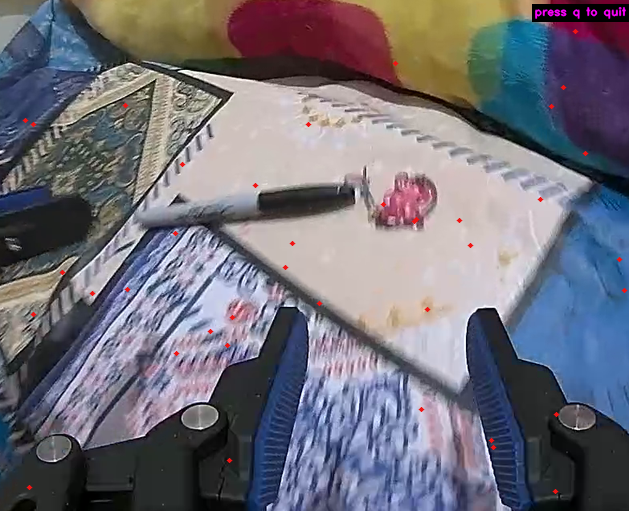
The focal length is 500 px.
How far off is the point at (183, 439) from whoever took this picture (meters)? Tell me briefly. 0.077 m, roughly.
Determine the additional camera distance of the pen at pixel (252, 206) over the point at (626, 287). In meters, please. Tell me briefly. 0.082 m.
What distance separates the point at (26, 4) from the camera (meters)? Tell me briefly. About 0.979 m.
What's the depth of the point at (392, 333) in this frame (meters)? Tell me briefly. Approximately 0.210 m.
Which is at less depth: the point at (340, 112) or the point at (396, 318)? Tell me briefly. the point at (396, 318)
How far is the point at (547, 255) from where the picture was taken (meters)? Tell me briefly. Close to 0.199 m.
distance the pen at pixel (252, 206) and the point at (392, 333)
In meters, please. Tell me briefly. Just about 0.103 m.
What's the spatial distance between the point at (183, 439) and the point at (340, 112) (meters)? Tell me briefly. Close to 0.230 m.
